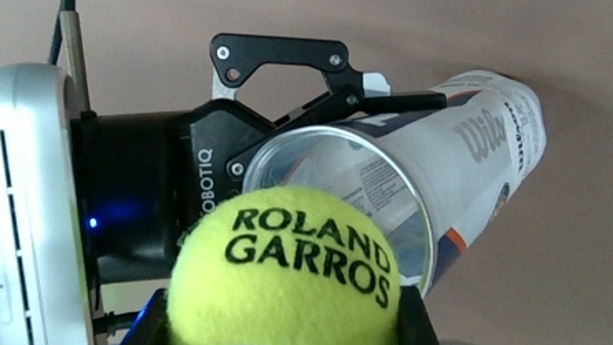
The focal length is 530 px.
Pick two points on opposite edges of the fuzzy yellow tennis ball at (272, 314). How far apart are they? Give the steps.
True size ~ 5.5 cm
Endpoints: (168, 314), (396, 314)
Apparent size = 396 - 168 = 228 px
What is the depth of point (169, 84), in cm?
53.7
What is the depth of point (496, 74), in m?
0.339
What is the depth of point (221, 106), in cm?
22.7
